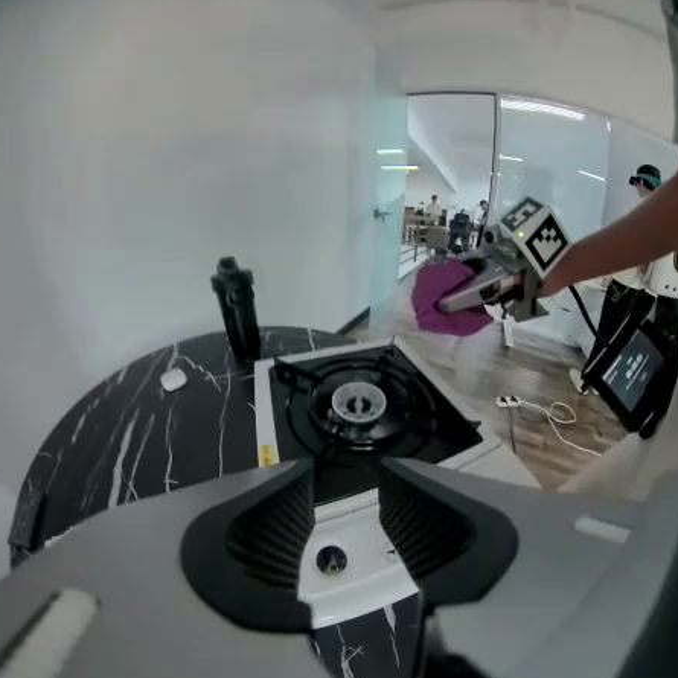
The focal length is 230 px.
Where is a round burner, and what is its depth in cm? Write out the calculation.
Pixel: (360, 402)
Edges: (331, 402), (386, 402)
Apparent span = 386 - 331 = 55 px
Real span: about 6.4 cm
Depth = focal length * real span / apparent span = 230 * 6.4 / 55 = 26.8 cm
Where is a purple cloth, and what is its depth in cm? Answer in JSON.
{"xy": [438, 278], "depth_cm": 27.6}
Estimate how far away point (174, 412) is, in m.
0.340
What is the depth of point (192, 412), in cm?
34.5
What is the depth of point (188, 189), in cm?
60.1
